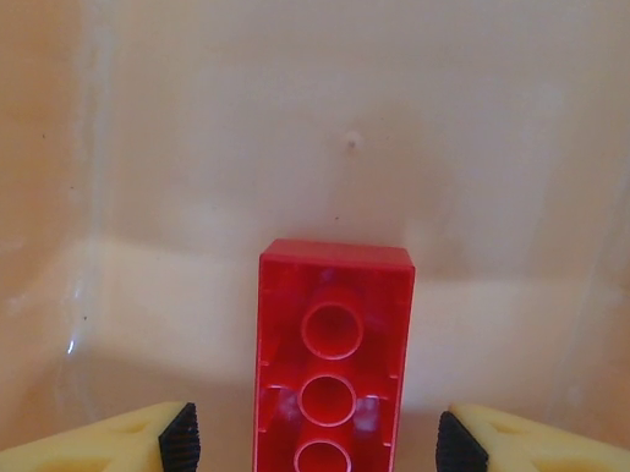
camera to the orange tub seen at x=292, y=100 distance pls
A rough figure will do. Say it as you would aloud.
one hundred fourteen millimetres

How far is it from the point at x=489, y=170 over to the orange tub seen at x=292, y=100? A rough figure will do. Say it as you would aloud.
forty-nine millimetres

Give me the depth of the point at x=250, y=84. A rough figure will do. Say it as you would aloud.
one hundred fifteen millimetres

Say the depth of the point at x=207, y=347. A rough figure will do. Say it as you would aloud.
one hundred twenty-seven millimetres

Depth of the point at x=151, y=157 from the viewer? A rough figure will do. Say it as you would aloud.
one hundred twenty millimetres

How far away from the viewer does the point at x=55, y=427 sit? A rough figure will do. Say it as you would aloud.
one hundred twenty-nine millimetres

